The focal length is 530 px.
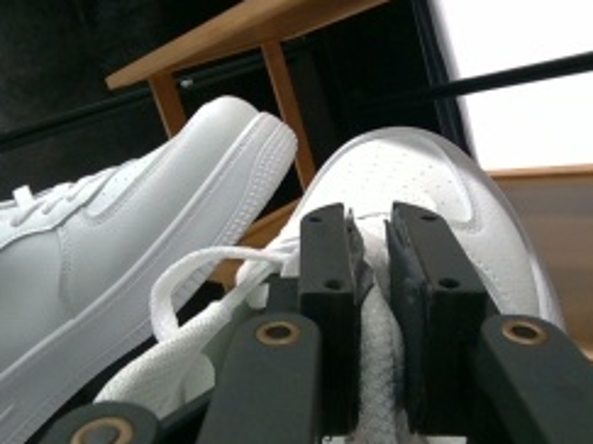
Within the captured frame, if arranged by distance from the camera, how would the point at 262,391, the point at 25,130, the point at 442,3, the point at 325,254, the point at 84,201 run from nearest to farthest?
the point at 262,391, the point at 325,254, the point at 84,201, the point at 25,130, the point at 442,3

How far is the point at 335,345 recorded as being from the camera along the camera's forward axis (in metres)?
0.084

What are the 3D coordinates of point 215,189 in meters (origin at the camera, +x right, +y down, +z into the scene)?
(-0.040, -0.017, 0.268)

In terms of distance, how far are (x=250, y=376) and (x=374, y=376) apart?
1.14 inches

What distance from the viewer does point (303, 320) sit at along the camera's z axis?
0.078m

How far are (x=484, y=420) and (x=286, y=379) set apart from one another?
0.031 metres

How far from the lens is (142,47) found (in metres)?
1.449

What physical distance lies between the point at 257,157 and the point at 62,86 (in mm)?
1231

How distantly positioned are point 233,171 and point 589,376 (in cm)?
22.0

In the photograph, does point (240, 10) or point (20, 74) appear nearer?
point (240, 10)

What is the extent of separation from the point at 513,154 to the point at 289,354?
182.4 centimetres

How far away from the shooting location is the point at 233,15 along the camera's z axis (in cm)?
31.0

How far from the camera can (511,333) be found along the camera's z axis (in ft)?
0.246

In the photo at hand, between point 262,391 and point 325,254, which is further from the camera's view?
point 325,254

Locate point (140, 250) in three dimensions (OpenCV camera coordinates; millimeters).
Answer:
(-77, 14, 267)

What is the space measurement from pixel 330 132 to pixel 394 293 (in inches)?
68.52

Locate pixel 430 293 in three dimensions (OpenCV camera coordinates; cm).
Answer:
(2.1, 1.1, 8.3)

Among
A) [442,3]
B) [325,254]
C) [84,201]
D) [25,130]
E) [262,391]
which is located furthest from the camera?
[442,3]

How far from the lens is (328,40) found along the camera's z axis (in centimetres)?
173.8

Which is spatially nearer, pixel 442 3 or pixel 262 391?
pixel 262 391

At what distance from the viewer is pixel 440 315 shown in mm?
82

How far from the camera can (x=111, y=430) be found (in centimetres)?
6.3

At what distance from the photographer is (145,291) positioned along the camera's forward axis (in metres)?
0.271
